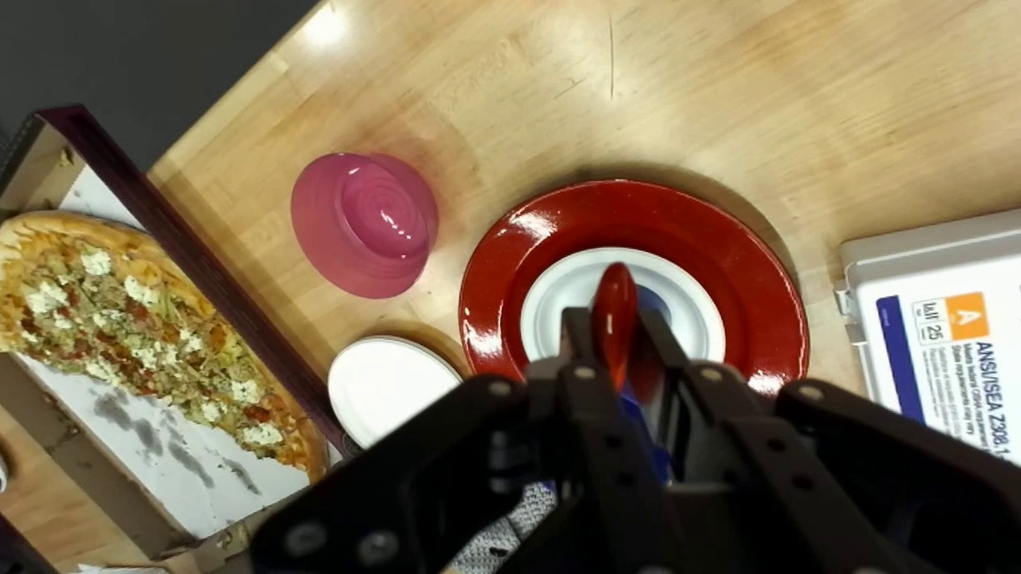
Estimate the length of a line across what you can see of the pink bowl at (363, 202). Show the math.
Actual size ≈ 11.3 cm
Edges: (364, 156), (364, 296)
Size in the image = 296 - 156 = 140 px
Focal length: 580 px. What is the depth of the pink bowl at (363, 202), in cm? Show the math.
Distance = focal length × actual size / size in the image = 580 × 11.3 / 140 = 46.8 cm
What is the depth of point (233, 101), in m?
0.48
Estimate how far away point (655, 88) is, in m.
0.38
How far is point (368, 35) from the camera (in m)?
0.42
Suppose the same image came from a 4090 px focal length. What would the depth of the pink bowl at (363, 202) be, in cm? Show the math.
Distance = focal length × actual size / size in the image = 4090 × 11.3 / 140 = 330.1 cm
